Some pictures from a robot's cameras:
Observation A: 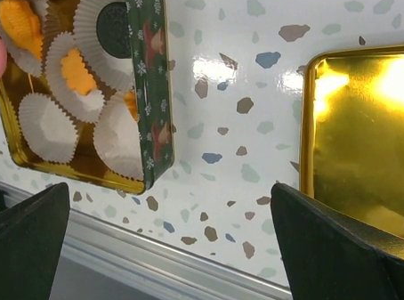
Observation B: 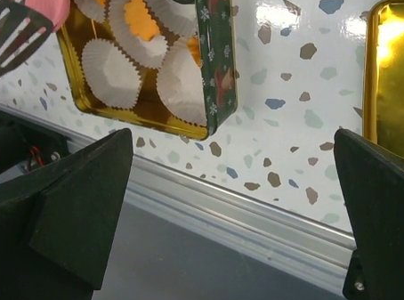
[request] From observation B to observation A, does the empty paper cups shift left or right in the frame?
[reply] left
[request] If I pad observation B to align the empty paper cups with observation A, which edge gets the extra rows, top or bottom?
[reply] top
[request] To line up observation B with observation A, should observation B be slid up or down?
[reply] down
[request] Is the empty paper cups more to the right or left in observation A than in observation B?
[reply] left
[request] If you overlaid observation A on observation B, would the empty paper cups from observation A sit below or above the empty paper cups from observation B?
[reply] below
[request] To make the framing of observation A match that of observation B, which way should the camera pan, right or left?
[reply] left
